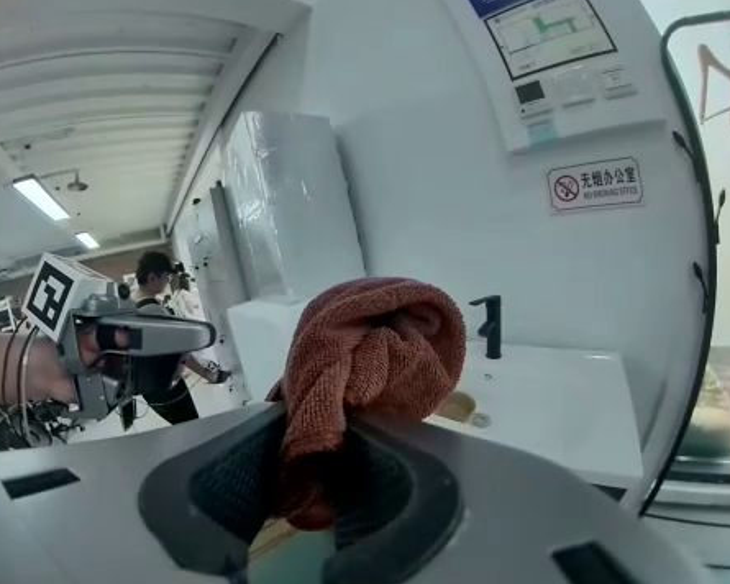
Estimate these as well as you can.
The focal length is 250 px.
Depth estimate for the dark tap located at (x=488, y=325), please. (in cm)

The depth is 68 centimetres.

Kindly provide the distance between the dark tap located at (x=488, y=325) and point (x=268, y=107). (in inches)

About 59 inches.

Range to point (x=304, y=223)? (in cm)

Maybe 82 centimetres.

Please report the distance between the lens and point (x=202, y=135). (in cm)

Point (x=202, y=135) sits about 159 centimetres away.

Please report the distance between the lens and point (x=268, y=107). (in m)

Its depth is about 1.13 metres.

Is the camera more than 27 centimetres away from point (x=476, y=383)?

Yes

